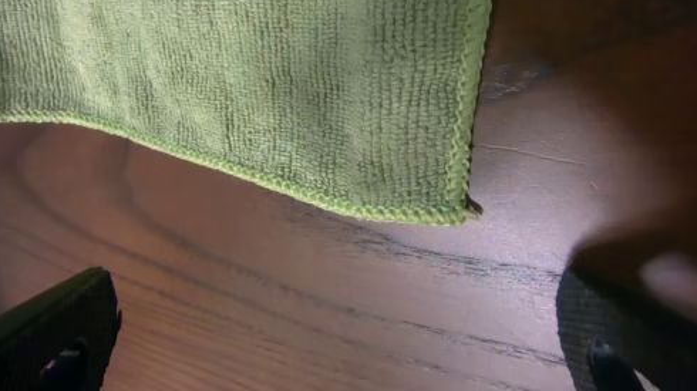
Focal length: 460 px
Question: Depth of the green cloth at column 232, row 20 from the viewer?
Answer: 12.0cm.

Question: What lateral offset separates the green cloth from the gripper's fingertips?
Answer: Left: 2.6cm.

